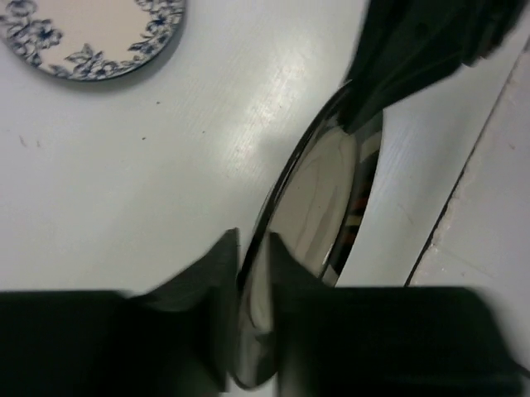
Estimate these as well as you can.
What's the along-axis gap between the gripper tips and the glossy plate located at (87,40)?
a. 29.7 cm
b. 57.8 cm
a.
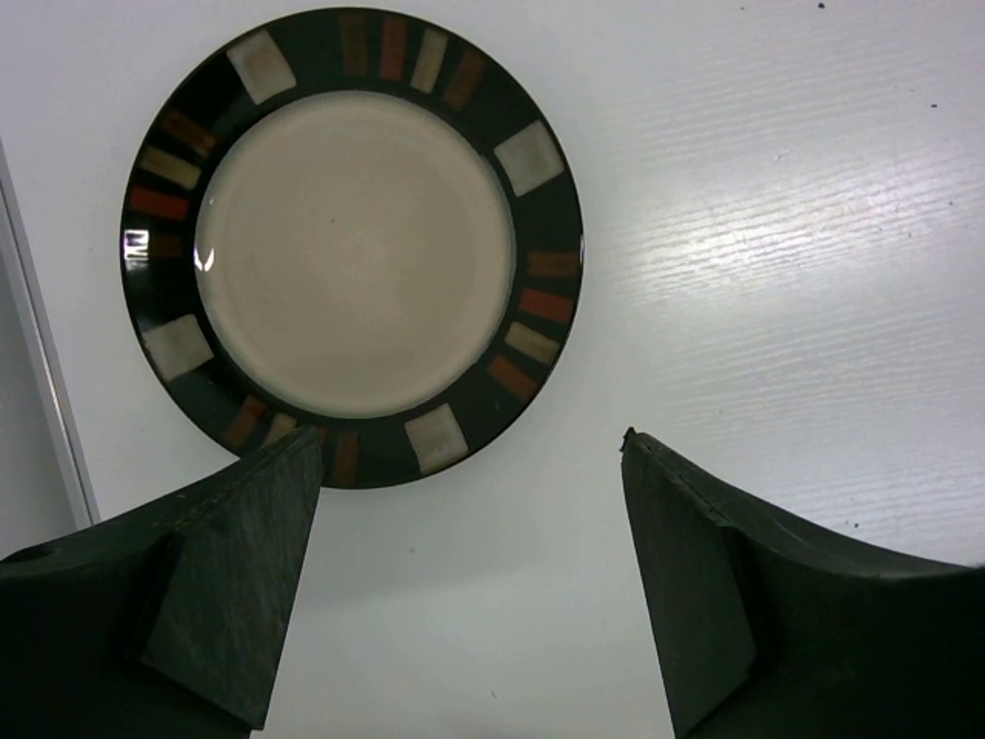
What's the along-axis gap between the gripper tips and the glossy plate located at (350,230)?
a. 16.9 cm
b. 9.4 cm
a.
